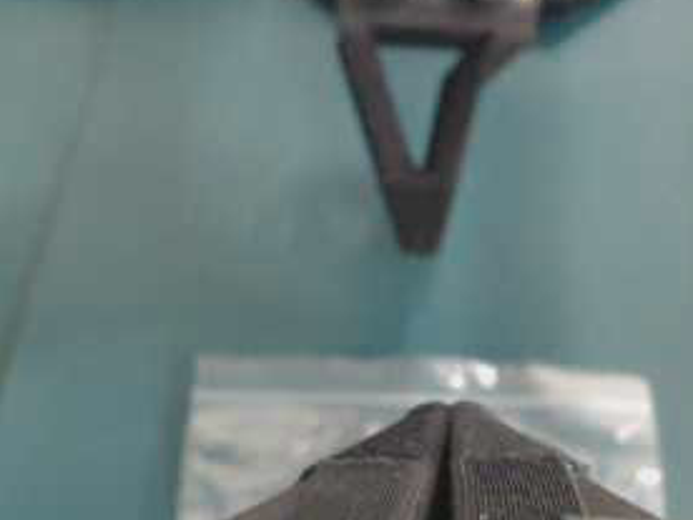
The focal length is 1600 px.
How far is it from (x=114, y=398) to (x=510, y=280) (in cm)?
13.5

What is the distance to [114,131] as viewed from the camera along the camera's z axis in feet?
1.961

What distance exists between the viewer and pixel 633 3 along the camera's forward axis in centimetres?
66.4

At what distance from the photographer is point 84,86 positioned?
62.7cm

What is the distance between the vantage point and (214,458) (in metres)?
0.466

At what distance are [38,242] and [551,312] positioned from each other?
176 mm

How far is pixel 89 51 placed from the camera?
0.646 m

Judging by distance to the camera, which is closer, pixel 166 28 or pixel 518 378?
pixel 518 378

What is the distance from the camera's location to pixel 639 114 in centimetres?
60.1

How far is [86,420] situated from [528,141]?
20.1 cm

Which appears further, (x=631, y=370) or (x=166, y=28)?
(x=166, y=28)

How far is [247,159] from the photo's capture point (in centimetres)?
58.3

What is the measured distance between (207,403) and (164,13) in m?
0.230

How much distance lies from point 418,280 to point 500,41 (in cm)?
10.9

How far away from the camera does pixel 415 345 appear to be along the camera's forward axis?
0.503 m

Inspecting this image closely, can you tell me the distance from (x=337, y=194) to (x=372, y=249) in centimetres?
3.3

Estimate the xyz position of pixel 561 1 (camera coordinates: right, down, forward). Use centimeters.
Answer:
(8.7, -10.4, 65.0)

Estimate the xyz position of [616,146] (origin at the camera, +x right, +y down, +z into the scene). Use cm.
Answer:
(9.9, -4.2, 58.5)

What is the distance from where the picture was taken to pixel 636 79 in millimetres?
620

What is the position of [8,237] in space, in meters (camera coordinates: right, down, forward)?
(-0.114, -0.007, 0.556)
